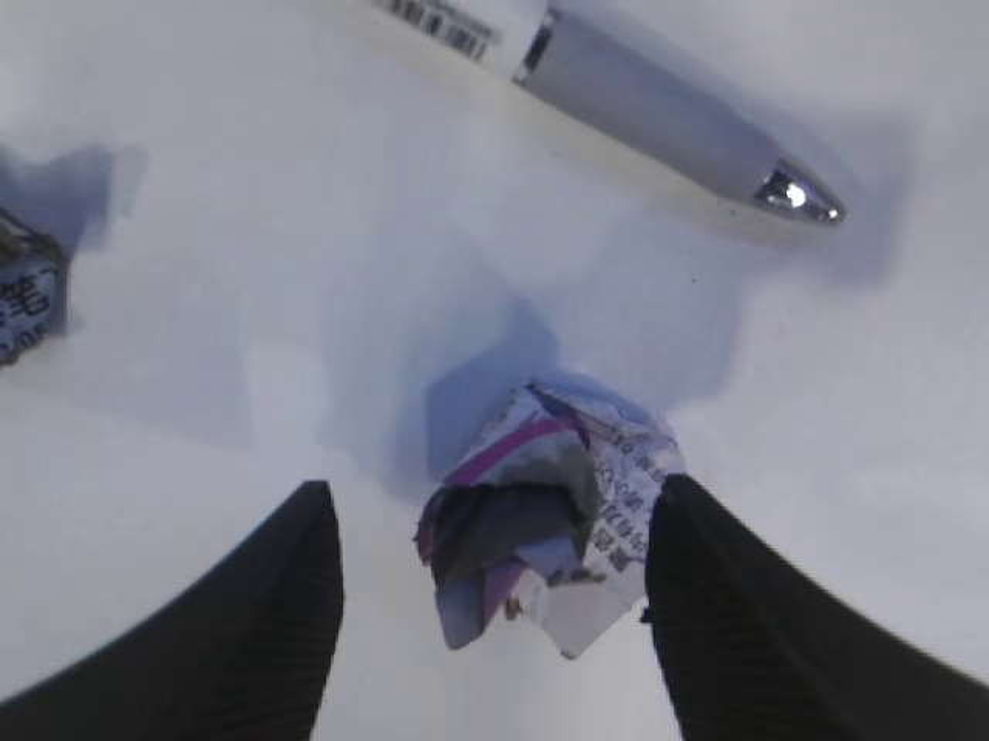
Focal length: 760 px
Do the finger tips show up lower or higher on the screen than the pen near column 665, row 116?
lower
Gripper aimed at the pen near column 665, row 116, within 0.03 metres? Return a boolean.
false
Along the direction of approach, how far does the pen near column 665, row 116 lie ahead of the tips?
1.3 centimetres
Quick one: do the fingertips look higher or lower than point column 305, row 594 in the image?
higher
